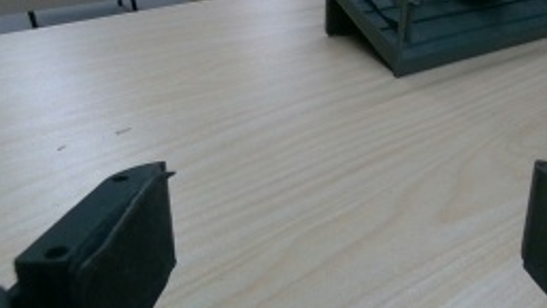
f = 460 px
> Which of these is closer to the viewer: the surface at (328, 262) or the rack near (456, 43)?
I'd say the surface at (328, 262).
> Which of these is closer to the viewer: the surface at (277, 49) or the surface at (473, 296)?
I'd say the surface at (473, 296).
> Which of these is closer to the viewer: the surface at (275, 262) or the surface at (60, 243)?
I'd say the surface at (60, 243).
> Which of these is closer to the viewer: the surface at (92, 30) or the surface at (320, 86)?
I'd say the surface at (320, 86).
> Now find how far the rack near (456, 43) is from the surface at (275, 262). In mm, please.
Around 241 mm.
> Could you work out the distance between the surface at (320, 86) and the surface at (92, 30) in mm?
Around 213 mm, point to point.
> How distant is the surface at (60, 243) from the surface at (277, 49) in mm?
Just about 314 mm.
